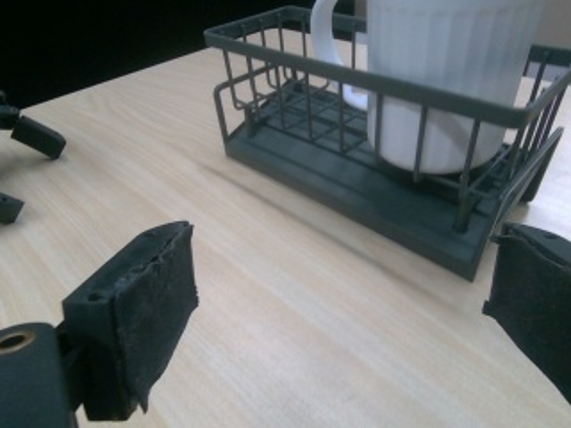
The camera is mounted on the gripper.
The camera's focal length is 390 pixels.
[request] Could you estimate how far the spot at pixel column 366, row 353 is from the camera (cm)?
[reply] It's 19.2 centimeters away.
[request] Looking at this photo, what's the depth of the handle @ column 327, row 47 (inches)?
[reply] The depth is 9.6 inches.
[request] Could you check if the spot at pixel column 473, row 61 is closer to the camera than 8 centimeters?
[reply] no
